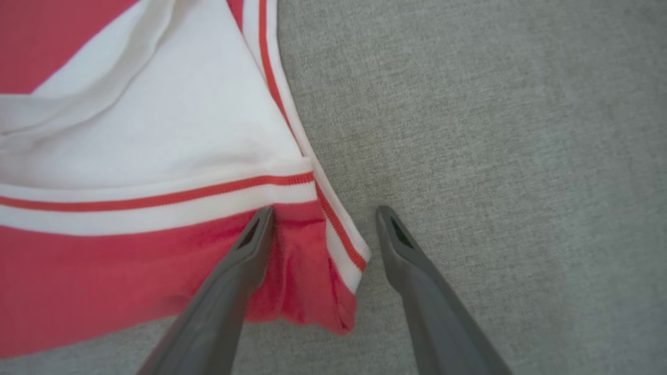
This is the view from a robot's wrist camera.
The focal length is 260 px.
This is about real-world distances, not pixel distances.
How far does the spot at pixel (x=570, y=130) sit from the spot at pixel (x=282, y=65)? Use a full sentence. The spot at pixel (x=282, y=65) and the spot at pixel (x=570, y=130) are 0.117 m apart.
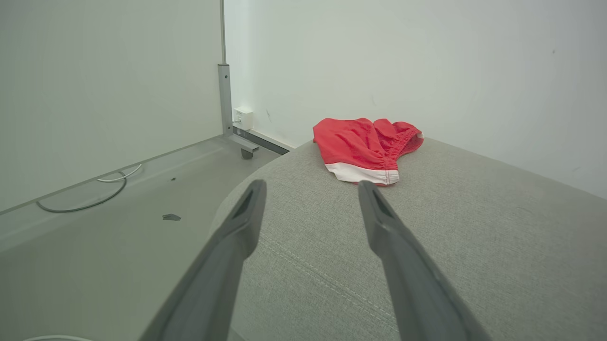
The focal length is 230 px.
How far does the spot at pixel (x=98, y=257) sit from the spot at pixel (x=88, y=19)? Use a full sentence. The spot at pixel (x=88, y=19) and the spot at pixel (x=98, y=257) are 0.598 m apart.
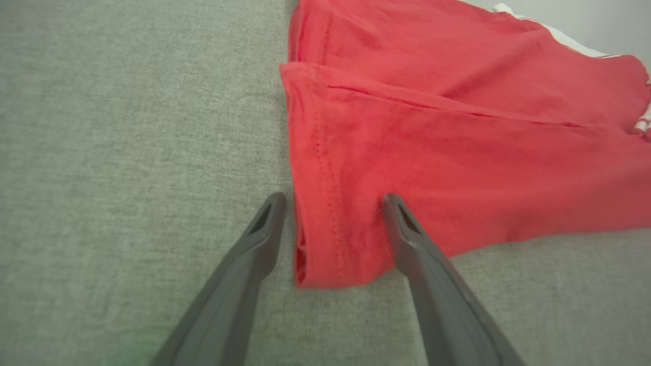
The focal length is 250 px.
How far does the spot at pixel (x=452, y=204) sit from the spot at pixel (x=336, y=200)? Use a full sentence. The spot at pixel (x=336, y=200) and the spot at pixel (x=452, y=204) are 0.056 m apart.
